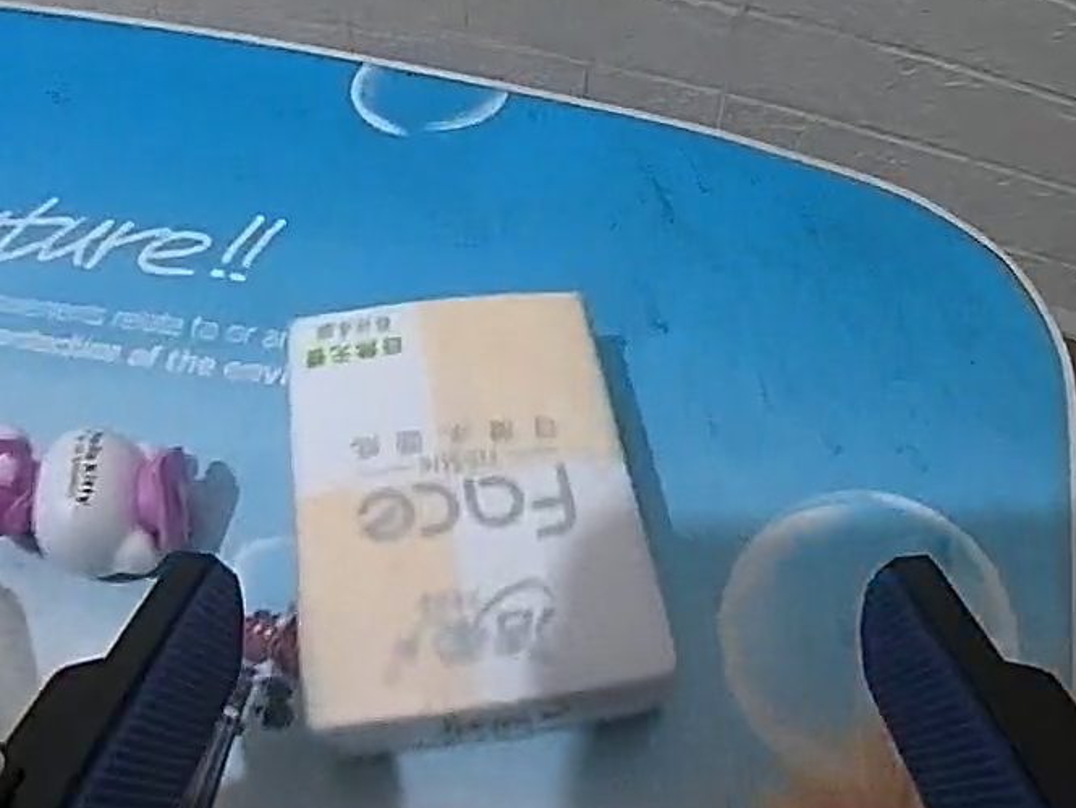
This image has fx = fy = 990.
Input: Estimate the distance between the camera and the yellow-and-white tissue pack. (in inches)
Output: Looks like 4.9 inches.
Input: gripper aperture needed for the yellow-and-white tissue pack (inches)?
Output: It's about 1.8 inches across.
